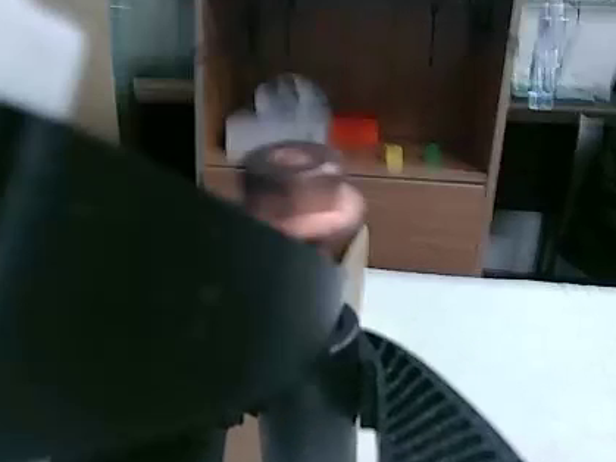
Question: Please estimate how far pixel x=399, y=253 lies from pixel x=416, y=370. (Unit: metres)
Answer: 1.16m

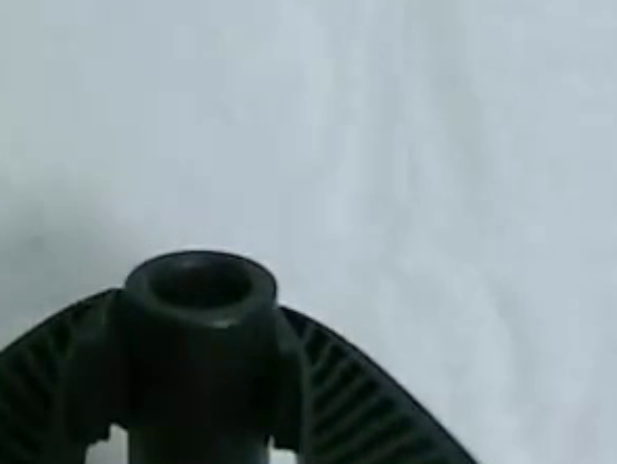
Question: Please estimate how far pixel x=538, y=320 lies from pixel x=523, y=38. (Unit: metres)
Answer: 0.05m

